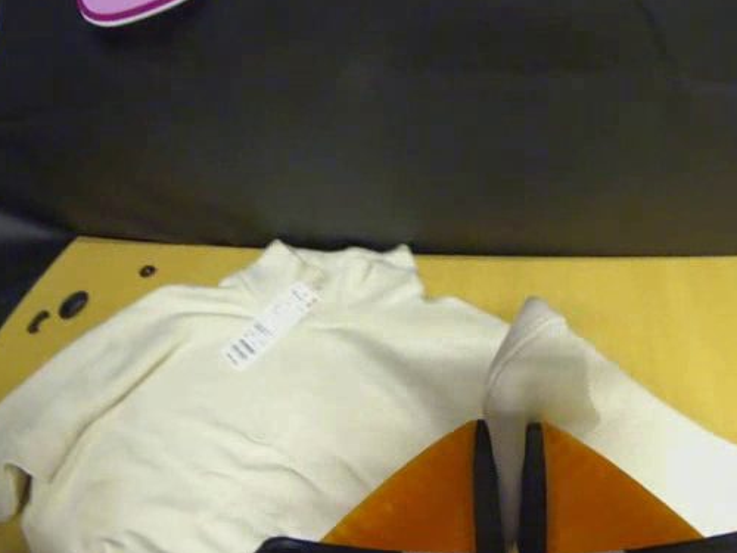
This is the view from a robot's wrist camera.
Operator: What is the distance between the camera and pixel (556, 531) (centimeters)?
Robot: About 8.2 cm.
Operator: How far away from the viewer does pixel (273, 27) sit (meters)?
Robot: About 0.257 m.
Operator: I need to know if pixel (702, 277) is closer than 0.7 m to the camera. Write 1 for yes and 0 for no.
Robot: 1
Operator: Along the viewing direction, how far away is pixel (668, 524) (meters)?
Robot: About 0.074 m.
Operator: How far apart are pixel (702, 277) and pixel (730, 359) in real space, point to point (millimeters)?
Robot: About 107 mm.
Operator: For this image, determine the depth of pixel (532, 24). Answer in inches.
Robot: About 8.7 in.
